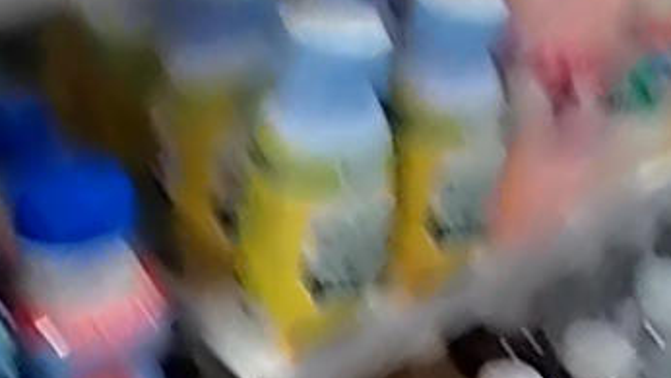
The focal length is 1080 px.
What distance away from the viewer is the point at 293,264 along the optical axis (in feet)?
1.325

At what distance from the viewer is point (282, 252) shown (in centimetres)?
40.3

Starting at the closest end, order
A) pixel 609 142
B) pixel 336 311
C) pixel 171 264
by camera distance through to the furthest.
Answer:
pixel 336 311
pixel 171 264
pixel 609 142

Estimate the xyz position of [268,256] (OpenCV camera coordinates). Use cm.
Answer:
(-2.5, 2.6, 40.8)

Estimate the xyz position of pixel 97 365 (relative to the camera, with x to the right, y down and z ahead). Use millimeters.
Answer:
(-82, 61, 381)

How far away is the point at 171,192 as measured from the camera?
1.463 ft

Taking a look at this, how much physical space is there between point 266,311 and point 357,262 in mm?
41

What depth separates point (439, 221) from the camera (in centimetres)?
44.4

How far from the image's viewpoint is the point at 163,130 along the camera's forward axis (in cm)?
43.2

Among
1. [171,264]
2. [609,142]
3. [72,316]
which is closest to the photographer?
[72,316]

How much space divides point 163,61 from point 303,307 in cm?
10.9

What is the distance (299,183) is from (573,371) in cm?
33.4

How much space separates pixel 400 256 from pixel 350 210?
0.061 meters

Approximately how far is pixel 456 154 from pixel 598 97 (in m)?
0.096

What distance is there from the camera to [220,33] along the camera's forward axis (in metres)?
0.399

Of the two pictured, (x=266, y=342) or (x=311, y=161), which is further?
(x=266, y=342)

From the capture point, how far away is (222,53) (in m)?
0.401

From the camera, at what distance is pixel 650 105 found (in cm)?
52.8

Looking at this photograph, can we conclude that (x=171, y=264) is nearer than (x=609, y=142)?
Yes

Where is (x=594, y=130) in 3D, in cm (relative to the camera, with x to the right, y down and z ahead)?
(12.3, -2.8, 50.7)

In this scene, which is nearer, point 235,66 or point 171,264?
point 235,66

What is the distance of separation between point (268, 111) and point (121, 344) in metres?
0.097

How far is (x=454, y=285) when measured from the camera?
1.569 feet
